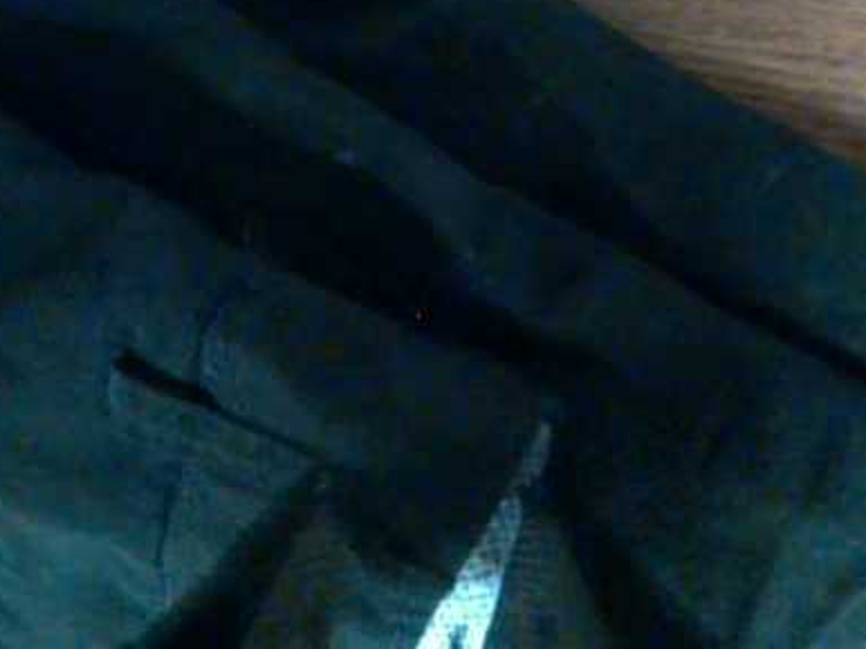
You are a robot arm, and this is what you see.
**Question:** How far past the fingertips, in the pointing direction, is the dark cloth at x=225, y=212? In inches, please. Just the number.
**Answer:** 2.2

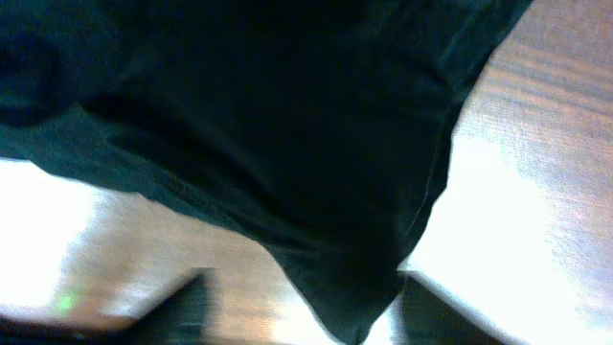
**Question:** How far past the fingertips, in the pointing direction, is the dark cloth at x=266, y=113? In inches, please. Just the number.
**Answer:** 5.5

